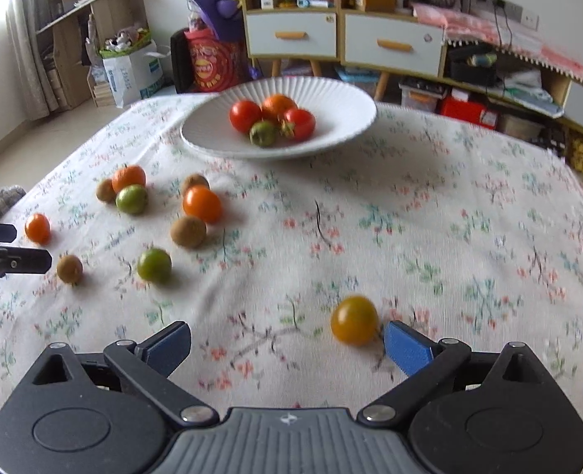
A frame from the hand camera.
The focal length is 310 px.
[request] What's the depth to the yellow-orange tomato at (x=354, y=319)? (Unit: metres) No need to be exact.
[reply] 0.17 metres
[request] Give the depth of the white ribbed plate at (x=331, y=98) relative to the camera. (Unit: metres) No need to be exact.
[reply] 0.35 metres
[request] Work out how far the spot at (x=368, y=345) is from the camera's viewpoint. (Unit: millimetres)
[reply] 178 millimetres
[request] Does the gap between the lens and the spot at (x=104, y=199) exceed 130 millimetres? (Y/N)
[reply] Y
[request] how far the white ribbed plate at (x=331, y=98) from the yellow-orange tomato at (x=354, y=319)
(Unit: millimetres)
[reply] 283 millimetres
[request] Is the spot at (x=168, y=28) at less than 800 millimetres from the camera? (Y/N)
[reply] N
